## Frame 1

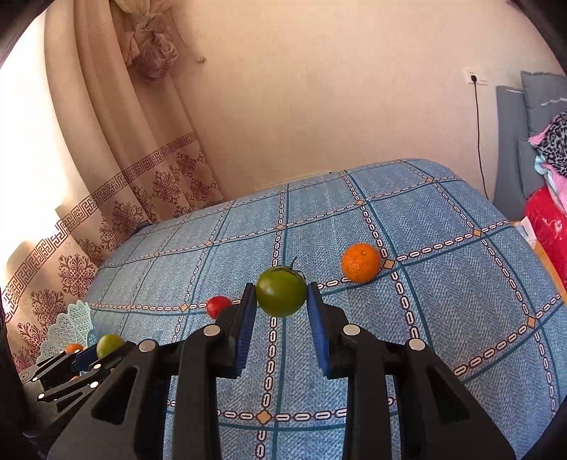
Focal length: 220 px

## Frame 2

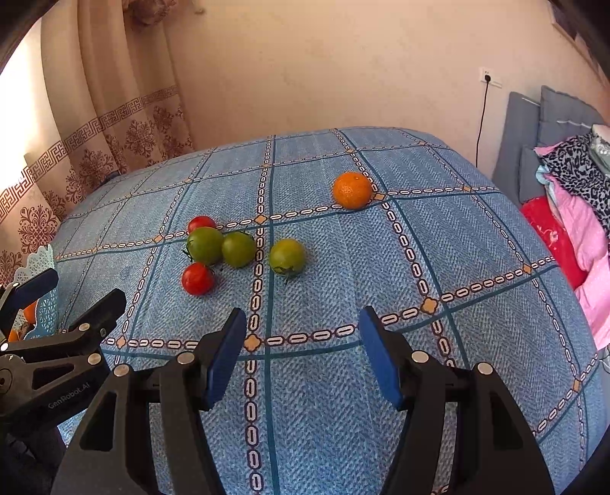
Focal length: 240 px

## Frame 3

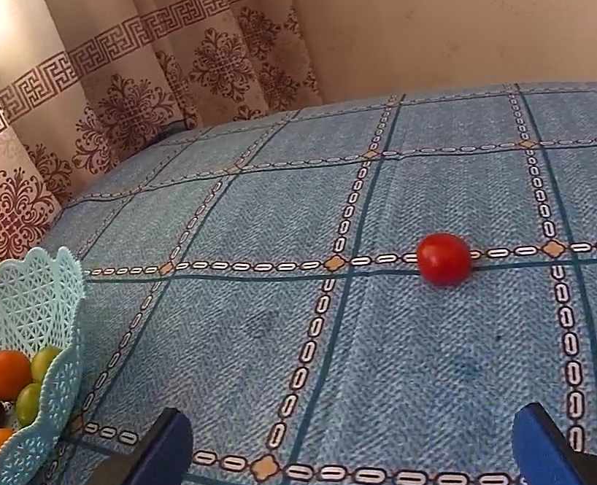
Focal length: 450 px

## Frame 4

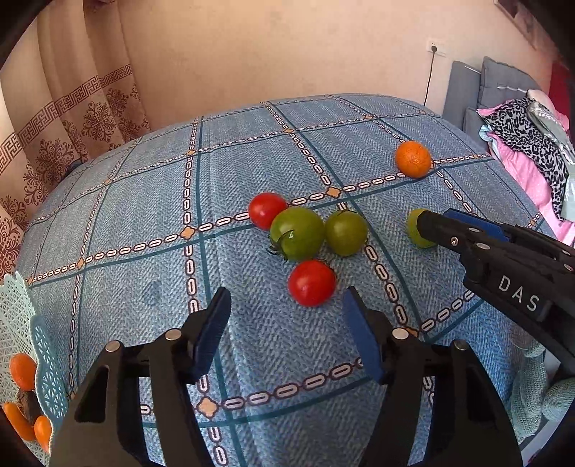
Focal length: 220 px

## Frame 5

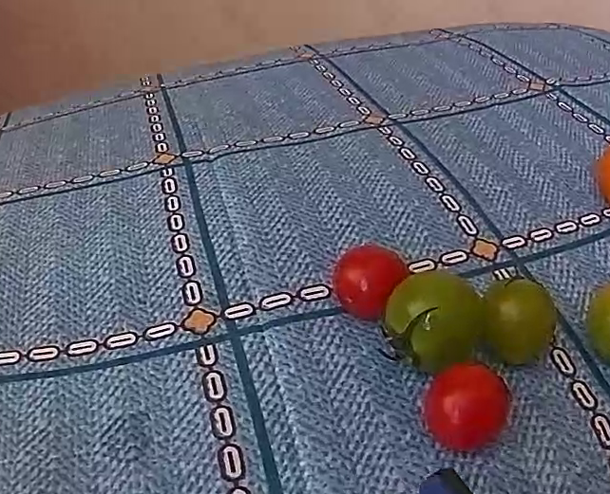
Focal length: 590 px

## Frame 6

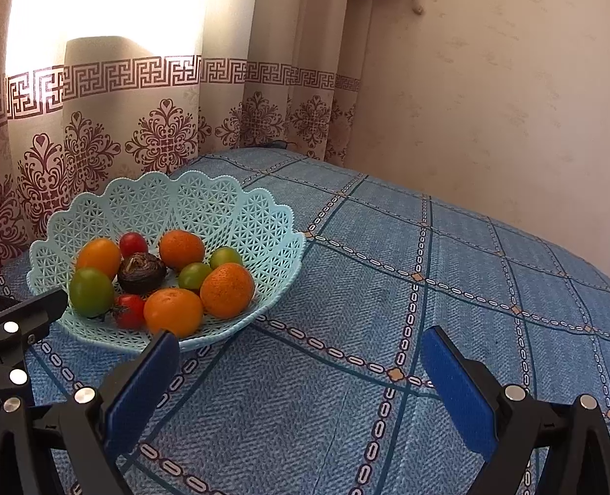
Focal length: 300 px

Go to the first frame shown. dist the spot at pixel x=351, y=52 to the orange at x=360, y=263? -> 38.3 inches
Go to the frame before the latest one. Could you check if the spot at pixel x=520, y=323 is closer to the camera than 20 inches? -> Yes
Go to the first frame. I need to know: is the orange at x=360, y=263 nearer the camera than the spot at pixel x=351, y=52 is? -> Yes
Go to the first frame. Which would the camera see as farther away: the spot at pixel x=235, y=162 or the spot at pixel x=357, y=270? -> The spot at pixel x=235, y=162
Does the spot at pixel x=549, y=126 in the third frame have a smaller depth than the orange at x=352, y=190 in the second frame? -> No
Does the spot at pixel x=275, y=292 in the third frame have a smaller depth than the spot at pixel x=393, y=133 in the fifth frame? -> Yes
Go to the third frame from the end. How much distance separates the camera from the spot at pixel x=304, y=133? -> 9.9 inches
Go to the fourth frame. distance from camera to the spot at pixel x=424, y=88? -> 34.5 inches
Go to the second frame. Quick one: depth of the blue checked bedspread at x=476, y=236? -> 7.1 inches
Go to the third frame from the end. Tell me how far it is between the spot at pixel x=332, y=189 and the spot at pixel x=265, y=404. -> 6.6 inches
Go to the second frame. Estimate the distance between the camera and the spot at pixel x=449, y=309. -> 5.4 inches
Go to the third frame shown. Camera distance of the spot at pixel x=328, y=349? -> 8.5 inches
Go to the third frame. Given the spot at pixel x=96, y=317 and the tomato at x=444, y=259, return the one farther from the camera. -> The spot at pixel x=96, y=317
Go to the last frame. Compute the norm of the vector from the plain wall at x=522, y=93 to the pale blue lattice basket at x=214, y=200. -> 43.7 inches
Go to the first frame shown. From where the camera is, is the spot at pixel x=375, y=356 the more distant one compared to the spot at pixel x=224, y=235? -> No
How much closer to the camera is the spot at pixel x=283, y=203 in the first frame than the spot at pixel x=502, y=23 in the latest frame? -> 11.0 inches
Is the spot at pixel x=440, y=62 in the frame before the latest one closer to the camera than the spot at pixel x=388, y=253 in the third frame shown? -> No
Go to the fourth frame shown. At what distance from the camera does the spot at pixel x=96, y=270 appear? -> 5.6 inches
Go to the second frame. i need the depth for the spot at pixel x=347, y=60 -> 28.7 inches
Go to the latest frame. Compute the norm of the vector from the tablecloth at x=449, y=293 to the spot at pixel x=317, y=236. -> 6.1 inches
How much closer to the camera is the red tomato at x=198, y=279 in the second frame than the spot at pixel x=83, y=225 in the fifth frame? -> 4.1 inches
